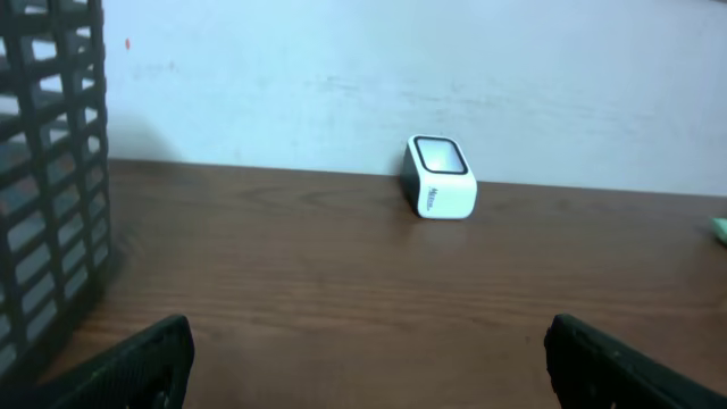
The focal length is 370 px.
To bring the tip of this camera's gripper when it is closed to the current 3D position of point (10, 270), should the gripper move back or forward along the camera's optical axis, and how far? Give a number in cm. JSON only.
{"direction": "forward", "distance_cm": 10.4}

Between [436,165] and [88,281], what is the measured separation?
0.426 meters

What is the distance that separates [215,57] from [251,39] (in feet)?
0.191

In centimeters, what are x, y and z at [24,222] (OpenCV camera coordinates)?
(-18.9, 0.9, 20.1)

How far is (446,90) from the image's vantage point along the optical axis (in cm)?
60.6

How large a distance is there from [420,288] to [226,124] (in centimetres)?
39.0

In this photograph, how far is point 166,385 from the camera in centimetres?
8.8

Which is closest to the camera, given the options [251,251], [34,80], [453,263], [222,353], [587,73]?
[34,80]

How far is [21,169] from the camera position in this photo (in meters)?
0.192

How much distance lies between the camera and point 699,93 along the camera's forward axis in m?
0.695

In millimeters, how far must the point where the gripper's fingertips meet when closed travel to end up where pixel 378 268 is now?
327

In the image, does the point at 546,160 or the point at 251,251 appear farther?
the point at 546,160

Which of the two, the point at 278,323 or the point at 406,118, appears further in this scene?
the point at 406,118

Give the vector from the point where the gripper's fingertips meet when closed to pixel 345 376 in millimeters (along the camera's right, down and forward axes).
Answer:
(-15, 101, 195)

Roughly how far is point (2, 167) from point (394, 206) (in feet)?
1.442

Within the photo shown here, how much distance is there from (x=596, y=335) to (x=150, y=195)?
1.734ft

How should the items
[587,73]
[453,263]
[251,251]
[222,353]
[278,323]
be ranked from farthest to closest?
[587,73] > [453,263] > [251,251] > [278,323] > [222,353]

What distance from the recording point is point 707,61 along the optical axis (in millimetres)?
666

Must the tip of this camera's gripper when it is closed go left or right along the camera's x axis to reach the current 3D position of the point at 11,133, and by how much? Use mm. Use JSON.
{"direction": "left", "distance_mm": 175}

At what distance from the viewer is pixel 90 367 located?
0.069m

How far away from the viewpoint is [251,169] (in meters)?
0.597

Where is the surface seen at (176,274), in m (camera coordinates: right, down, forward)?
(-0.188, 0.068, 0.363)

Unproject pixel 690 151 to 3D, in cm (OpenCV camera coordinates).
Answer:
(67.3, -11.2, 75.9)

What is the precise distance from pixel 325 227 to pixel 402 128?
24.5 cm

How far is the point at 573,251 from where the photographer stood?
1.689 feet

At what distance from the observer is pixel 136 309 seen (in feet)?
1.043

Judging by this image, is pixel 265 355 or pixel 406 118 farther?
pixel 406 118
